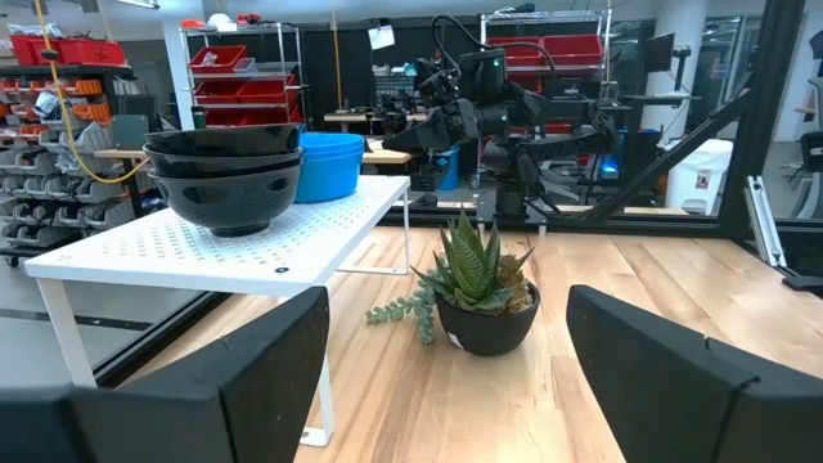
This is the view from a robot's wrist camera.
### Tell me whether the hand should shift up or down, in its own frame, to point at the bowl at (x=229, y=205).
Down.

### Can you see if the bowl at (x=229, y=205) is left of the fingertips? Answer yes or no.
Yes.

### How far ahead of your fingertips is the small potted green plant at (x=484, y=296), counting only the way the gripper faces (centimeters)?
24.0 cm.

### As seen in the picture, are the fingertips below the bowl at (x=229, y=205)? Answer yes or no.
Yes.

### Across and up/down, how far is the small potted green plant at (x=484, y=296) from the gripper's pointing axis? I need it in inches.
2.0 in to the right, then 4.9 in down.

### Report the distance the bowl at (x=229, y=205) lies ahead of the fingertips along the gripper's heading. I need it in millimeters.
197 mm.

